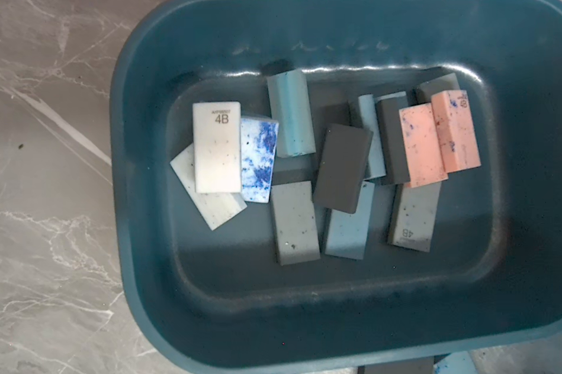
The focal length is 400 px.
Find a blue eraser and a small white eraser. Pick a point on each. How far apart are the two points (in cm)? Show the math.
Blue eraser: at (259, 128), depth ≈ 21.5 cm
Small white eraser: at (215, 115), depth ≈ 20.5 cm
Difference across the image ≈ 2.3 cm
Depth difference = 21.5 - 20.5 = 1.0 cm
Straight-line distance = √(difference across the image² + depth difference²) = √(2.3² + 1.0²) = 2.5 cm
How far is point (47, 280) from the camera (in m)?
0.229
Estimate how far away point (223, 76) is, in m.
0.236
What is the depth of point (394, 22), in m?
0.210
